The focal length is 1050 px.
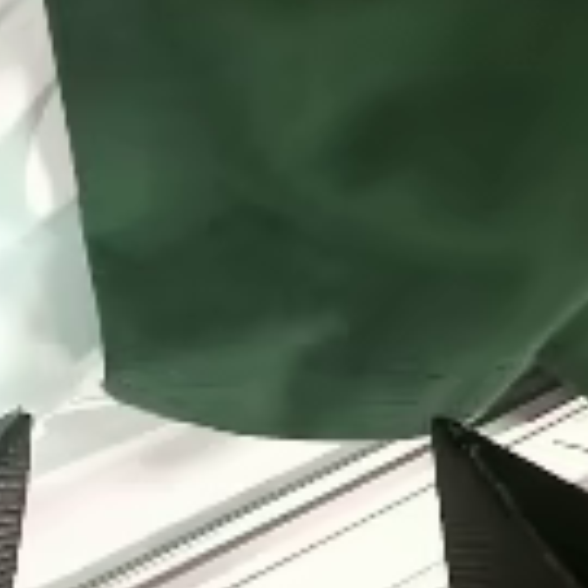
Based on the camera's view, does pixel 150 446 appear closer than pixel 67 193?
No

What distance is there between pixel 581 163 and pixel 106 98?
12.7 cm

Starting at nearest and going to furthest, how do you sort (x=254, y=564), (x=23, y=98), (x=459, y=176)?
(x=23, y=98) → (x=459, y=176) → (x=254, y=564)

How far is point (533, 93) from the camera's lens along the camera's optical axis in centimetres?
22.8

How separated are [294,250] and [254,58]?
0.05 meters

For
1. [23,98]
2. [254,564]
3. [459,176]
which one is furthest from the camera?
[254,564]

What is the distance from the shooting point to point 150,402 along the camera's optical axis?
23.8 cm

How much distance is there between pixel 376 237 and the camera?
0.748 ft

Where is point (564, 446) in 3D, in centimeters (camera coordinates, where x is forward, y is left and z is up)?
(42.4, -10.8, -6.1)

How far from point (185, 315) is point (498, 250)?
0.08 metres

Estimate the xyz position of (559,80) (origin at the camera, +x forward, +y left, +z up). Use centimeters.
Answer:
(22.9, -5.7, 4.6)

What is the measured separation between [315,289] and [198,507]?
0.09 metres

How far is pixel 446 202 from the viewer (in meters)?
0.23

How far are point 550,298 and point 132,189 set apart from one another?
0.417 feet

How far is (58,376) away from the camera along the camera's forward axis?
0.22m

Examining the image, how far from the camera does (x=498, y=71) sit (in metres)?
0.22

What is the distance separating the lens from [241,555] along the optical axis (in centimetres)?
32.1

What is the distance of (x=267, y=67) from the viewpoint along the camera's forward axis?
18.1cm

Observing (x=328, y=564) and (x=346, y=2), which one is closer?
(x=346, y=2)

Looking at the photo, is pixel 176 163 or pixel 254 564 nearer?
pixel 176 163

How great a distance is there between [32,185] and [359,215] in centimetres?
7.2

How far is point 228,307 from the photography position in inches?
8.68

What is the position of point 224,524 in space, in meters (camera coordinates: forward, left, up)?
(0.303, 0.020, -0.067)
